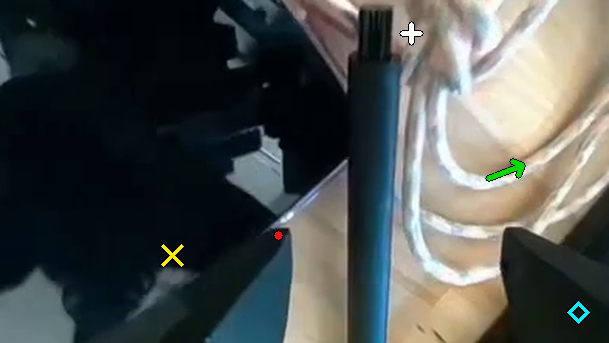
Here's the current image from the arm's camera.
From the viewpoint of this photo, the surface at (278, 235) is 0.10 m away.
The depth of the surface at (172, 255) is 0.11 m.
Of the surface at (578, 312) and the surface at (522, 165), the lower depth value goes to the surface at (578, 312).
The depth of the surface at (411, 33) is 0.11 m.
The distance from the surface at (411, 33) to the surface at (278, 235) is 0.05 m.
